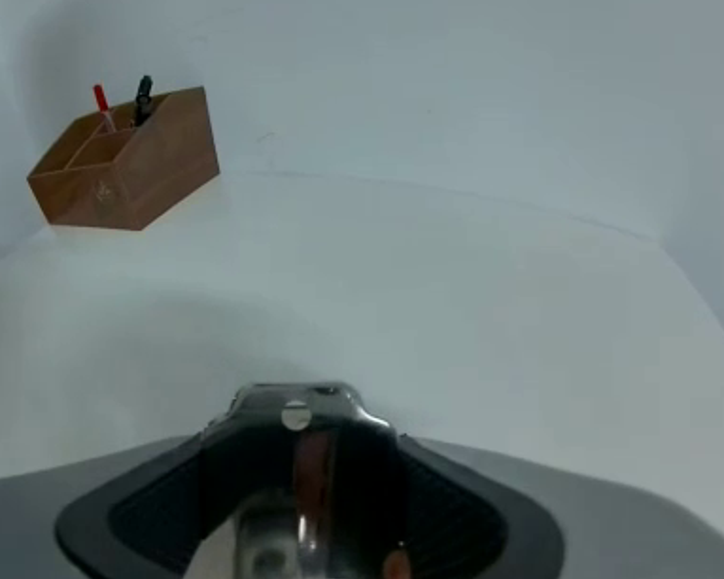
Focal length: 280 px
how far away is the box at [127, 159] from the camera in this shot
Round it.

Roughly 19cm

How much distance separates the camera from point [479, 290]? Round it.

Roughly 22cm

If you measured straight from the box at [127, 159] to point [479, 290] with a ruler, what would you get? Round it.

Roughly 32cm

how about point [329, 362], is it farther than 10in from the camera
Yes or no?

No

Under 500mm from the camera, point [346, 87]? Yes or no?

Yes

